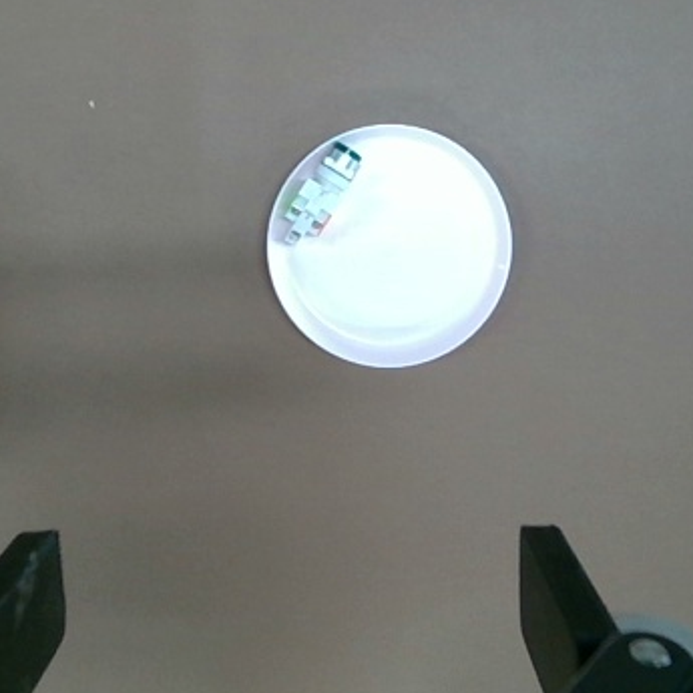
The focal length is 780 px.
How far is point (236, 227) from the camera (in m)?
0.606
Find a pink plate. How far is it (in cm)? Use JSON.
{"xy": [428, 278], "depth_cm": 60.3}
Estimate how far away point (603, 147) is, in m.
0.593
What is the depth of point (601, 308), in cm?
60.6
